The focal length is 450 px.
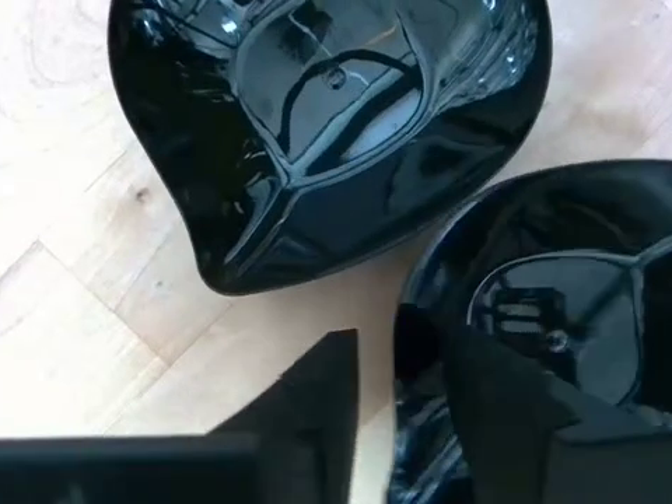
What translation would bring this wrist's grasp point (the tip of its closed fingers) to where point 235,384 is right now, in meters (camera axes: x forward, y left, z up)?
(0.007, 0.040, -0.013)

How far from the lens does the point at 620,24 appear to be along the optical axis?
11.6 centimetres

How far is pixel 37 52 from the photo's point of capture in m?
0.114

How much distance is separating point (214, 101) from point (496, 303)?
7.6 centimetres

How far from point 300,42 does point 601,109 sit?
0.083 m

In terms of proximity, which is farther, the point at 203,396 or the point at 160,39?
the point at 203,396

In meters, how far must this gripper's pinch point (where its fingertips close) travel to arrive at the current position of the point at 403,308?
0.007

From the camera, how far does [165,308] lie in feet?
0.379

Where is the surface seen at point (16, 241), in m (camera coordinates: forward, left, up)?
(0.115, 0.080, 0.003)

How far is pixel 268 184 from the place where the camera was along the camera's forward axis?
3.41 inches

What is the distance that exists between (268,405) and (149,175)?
0.242 ft

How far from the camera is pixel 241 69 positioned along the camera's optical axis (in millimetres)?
85

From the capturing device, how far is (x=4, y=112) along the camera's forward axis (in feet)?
0.376

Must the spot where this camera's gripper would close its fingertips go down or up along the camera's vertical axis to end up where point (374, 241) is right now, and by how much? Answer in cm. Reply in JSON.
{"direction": "up", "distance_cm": 2.3}

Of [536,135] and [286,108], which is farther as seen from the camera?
[536,135]

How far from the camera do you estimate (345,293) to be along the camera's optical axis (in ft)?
0.381

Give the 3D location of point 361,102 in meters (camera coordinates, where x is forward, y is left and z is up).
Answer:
(0.092, -0.005, 0.030)

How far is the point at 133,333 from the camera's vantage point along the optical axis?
116 mm

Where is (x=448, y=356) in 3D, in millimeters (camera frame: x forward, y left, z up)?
(94, -24, -22)

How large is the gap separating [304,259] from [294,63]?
3.8 cm

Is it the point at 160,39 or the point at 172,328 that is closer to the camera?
the point at 160,39

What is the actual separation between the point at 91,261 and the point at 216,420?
0.167ft

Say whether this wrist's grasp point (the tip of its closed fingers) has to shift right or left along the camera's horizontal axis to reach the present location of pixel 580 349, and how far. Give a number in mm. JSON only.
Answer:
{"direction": "right", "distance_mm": 43}

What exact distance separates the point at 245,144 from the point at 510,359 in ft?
0.207

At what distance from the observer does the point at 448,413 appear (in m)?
0.108
